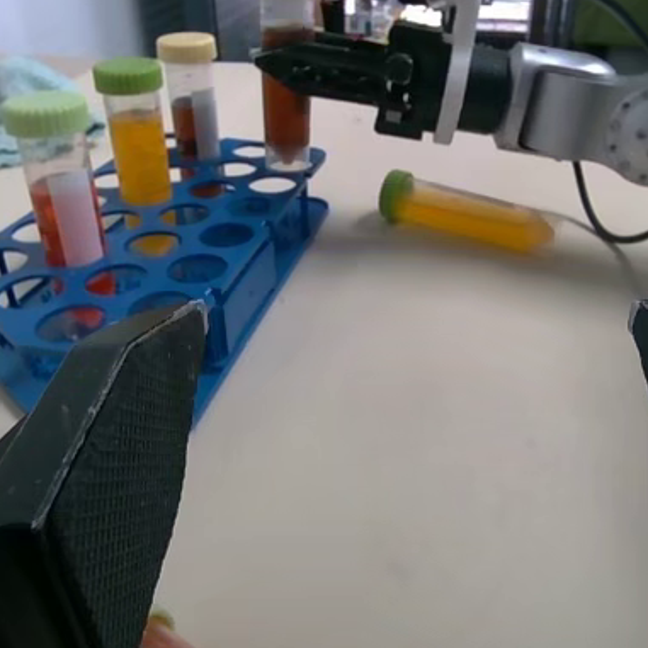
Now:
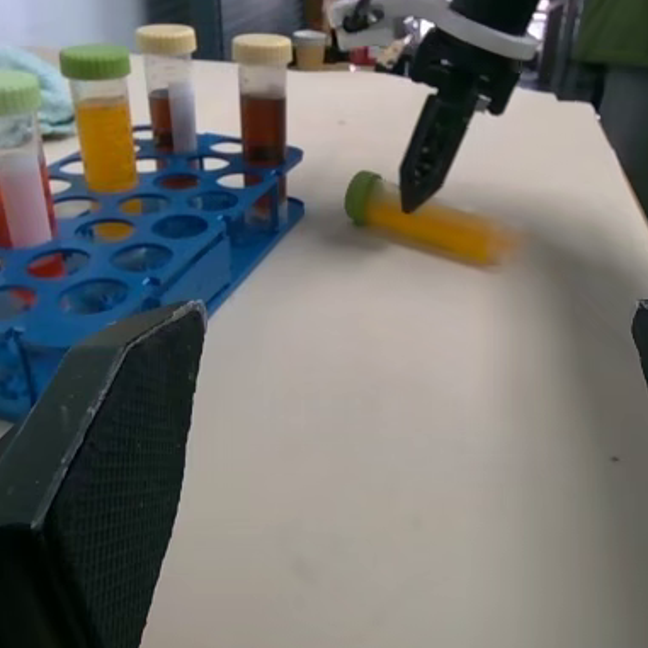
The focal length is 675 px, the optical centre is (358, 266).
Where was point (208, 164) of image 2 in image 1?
[232, 169]
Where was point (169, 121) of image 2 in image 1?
[192, 129]
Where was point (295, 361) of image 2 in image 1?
[350, 364]
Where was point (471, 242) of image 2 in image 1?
[506, 235]
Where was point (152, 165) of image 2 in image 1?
[177, 174]
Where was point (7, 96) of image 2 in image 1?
[59, 116]
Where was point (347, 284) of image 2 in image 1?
[389, 284]
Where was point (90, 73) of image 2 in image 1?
[125, 88]
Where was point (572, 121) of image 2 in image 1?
hidden
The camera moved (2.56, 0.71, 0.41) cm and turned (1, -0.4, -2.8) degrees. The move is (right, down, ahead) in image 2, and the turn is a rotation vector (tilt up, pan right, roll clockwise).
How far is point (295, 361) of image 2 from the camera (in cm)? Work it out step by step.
Match in image 1: (350, 364)
Lens distortion: small
Corrected for the turn = (350, 364) rotated by (-1, 0.4, 2.8) degrees = (350, 376)
Disparity in x = 350 - 295 = 55 px
Pixels from centre = 350 - 358 = -8 px
Depth = (focal length * move right - pixels from centre * move ahead) / disparity = (675 * 2.56 - (-8) * 0.41) / 55 = (1728 - (-3.28)) / 55 = 1731.28 / 55 = 31.5 cm
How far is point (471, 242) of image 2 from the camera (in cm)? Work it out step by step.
Match in image 1: (506, 235)
Lens distortion: small
Corrected for the turn = (506, 235) rotated by (-1, 0.4, 2.8) degrees = (512, 254)
Disparity in x = 512 - 471 = 41 px
Pixels from centre = 512 - 358 = 154 px
Depth = (focal length * move right - pixels from centre * move ahead) / disparity = (675 * 2.56 - 154 * 0.41) / 41 = (1728 - 63.14) / 41 = 1664.86 / 41 = 40.6 cm
